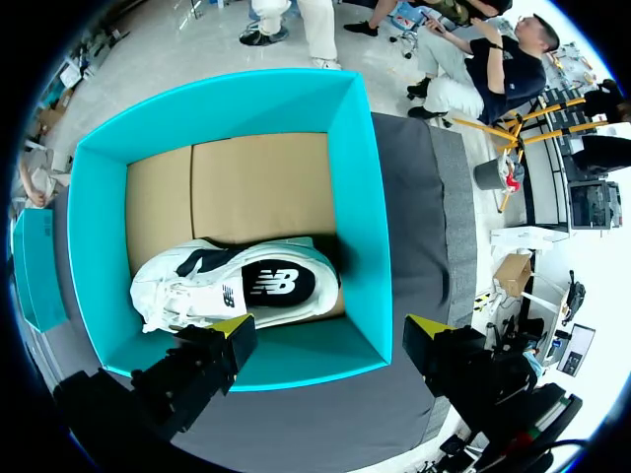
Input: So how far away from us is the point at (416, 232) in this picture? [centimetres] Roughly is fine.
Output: 33 cm
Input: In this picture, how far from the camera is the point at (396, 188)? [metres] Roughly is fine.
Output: 0.32 m
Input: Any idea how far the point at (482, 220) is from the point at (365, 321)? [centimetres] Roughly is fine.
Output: 166 cm
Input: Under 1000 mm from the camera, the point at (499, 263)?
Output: no
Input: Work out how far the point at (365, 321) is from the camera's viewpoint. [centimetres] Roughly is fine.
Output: 23 cm
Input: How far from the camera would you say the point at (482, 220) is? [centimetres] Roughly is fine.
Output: 135 cm
